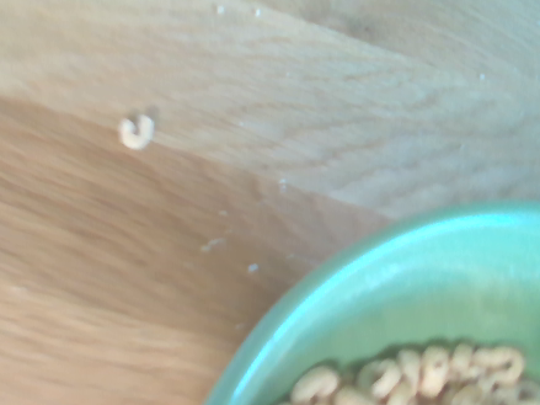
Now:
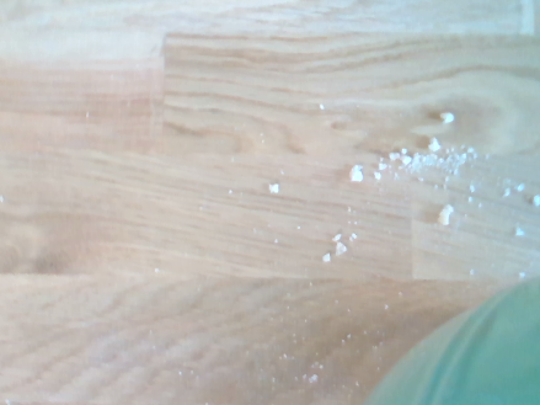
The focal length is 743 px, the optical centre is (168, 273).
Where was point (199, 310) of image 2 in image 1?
[517, 140]
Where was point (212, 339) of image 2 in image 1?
[523, 176]
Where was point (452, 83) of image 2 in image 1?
out of view
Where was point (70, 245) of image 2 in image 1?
[392, 14]
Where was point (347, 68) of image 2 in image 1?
out of view
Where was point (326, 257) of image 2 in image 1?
out of view
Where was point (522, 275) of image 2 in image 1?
out of view
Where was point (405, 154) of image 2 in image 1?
out of view
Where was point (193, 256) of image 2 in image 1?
[522, 75]
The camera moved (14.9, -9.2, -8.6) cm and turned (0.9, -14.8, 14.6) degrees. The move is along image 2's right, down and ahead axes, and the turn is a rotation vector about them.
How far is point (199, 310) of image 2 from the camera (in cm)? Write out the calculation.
Match in image 1: (517, 140)
Lens distortion: small
Without the rotation = (517, 140) rotated by (-0.9, 14.8, -14.6) degrees = (731, 6)
Shift in x = 731 - 199 = 532 px
Pixels from centre = 731 - 168 = 563 px
Depth = (focal length · move right - pixels from centre · move ahead) / shift = (743 · 14.9 - 563 · (-8.6)) / 532 = (11070.7 - (-4841.8)) / 532 = 15912.5 / 532 = 29.9 cm
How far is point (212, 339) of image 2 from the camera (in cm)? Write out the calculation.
Match in image 1: (523, 176)
Lens distortion: small
Without the rotation = (523, 176) rotated by (-0.9, 14.8, -14.6) degrees = (751, 44)
Shift in x = 751 - 212 = 539 px
Pixels from centre = 751 - 168 = 583 px
Depth = (focal length · move right - pixels from centre · move ahead) / shift = (743 · 14.9 - 583 · (-8.6)) / 539 = (11070.7 - (-5013.8)) / 539 = 16084.5 / 539 = 29.8 cm
